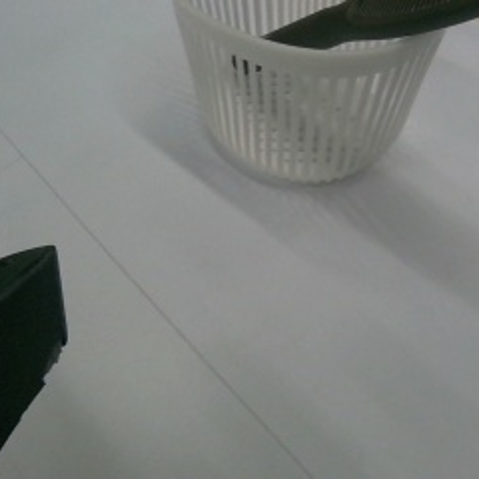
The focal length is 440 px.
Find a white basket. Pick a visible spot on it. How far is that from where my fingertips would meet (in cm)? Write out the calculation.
Where the fingertips would meet: at (271, 264), depth ≈ 11.2 cm
White basket: at (304, 106), depth ≈ 19.2 cm
Forward = object depth - fingertip depth = 19.2 - 11.2 = 8.0 cm
Right of the fingertips ≈ 2.1 cm
Down from the fingertips ≈ -6.5 cm
Total distance = √(forward² + right² + down²) = √(8.0² + 2.1² + (-6.5)²) = 10.5 cm
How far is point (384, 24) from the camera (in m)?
0.171
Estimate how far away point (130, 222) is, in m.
0.249
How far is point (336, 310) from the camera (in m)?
0.212
